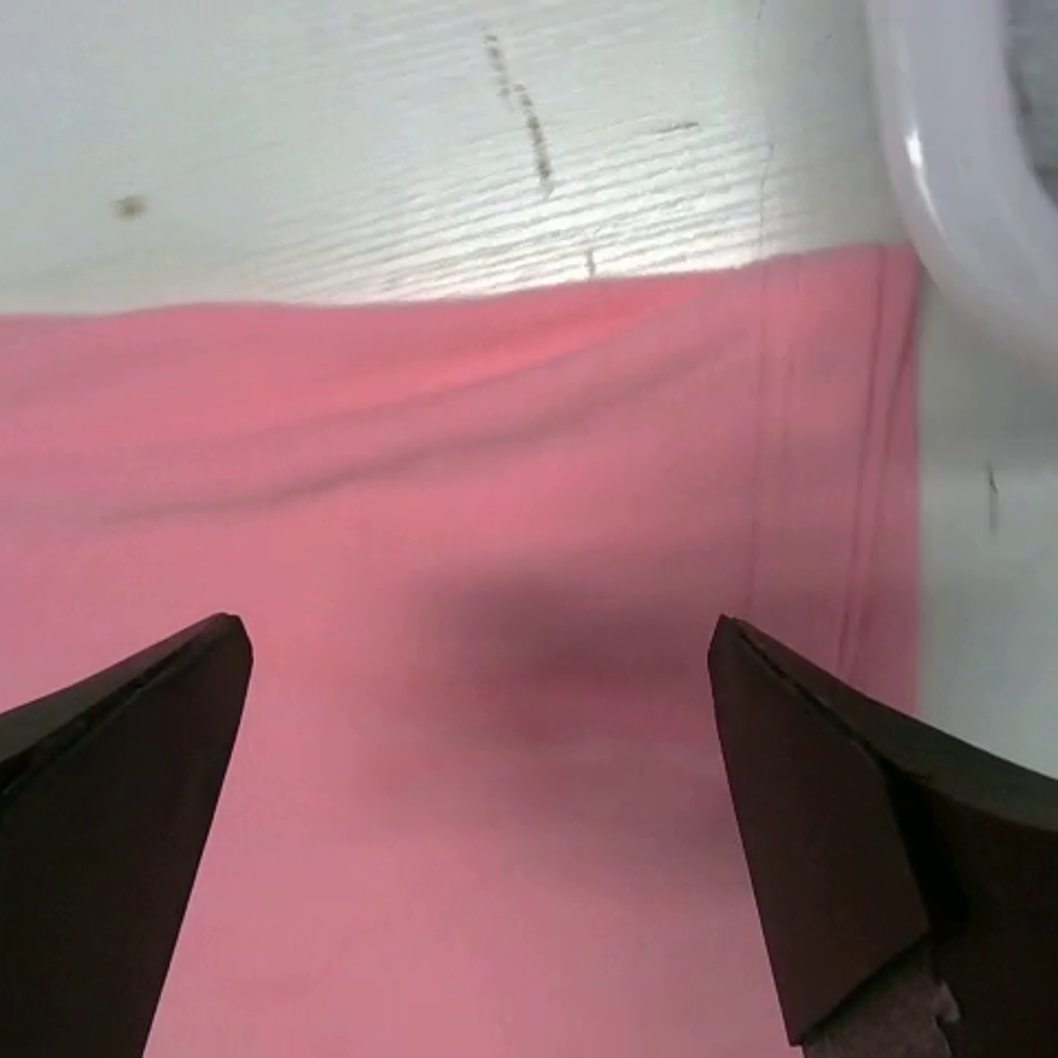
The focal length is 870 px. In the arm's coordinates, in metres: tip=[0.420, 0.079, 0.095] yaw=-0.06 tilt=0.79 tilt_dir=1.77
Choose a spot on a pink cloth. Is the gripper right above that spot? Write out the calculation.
Pink cloth: pixel (481, 519)
Spot straight below the gripper: (562, 570)
Offset right in the image: about -0.021 m
Offset up in the image: about 0.013 m
Image right, in the arm's axes = (cos(yaw), sin(yaw)) = (cos(-0.06), sin(-0.06)) = (0.998, -0.060)
Image up, in the arm's axes = (-sin(yaw), cos(yaw)) = (0.060, 0.998)
Move = offset right * image right + offset up * image up = -0.021 * (0.998, -0.060) + 0.013 * (0.060, 0.998) = (-0.020, 0.014) m
Goal = tip + move = (0.420, 0.079) + (-0.020, 0.014) = (0.400, 0.093) m
Distance to move = sqrt((-0.020)^2 + 0.014^2) = 0.024 m
Lined up (within 0.02 m)? 0.024 >= 0.02, so no
